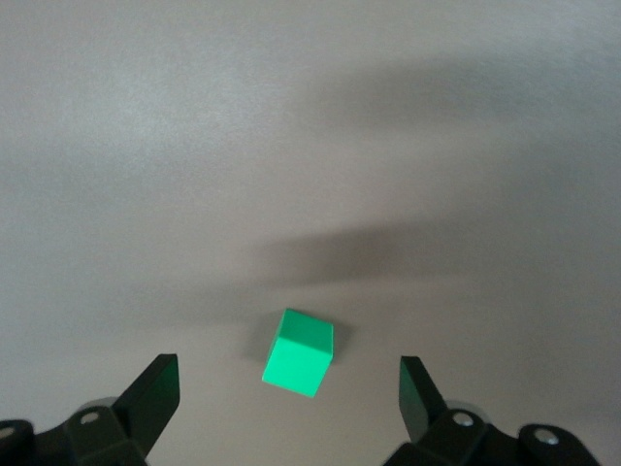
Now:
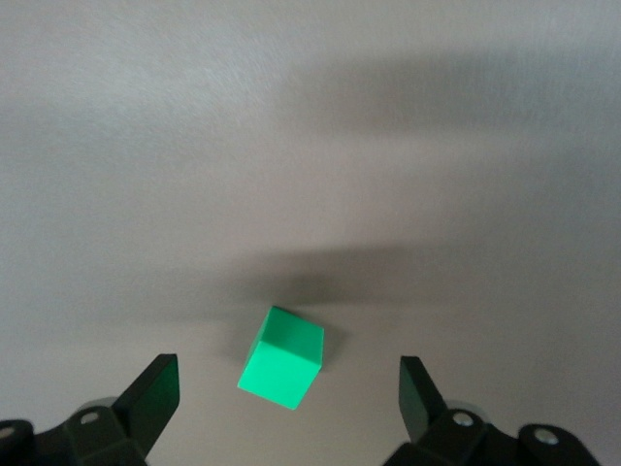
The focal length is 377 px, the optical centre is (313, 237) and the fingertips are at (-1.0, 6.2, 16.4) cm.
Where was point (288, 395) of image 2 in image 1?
[307, 384]
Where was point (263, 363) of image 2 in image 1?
[282, 356]
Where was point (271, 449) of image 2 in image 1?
[294, 436]
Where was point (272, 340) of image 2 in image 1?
[288, 335]
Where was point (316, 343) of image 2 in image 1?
[327, 336]
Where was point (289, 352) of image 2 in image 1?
[304, 345]
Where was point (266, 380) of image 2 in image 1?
[286, 371]
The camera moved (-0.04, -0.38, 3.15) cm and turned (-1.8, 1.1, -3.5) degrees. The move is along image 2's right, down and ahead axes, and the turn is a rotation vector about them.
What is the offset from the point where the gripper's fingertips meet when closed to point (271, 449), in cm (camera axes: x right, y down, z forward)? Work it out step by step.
Same point in image 1: (294, 436)
Lens distortion: small
Corrected for the turn = (294, 436) rotated by (1.8, -1.1, 3.5) degrees = (276, 420)
Parallax in y = 420 - 449 = -29 px
Pixels from centre = 420 - 237 = 183 px
Depth = (focal length × move down - pixels from centre × move ahead) / parallax = (377 × (-0.38) - 183 × 3.15) / (-29) = (-143.26 - 576.45) / (-29) = -719.71 / (-29) = 24.8 cm
Right of the camera ≈ -2.8 cm
Down from the camera ≈ 14.1 cm
Offset = (right, down, depth) - fingertips = (-2.8, 14.1, 24.8) - (-1.0, 6.2, 16.4) = (-1.8, 7.9, 8.4) cm
Between the fingers? no
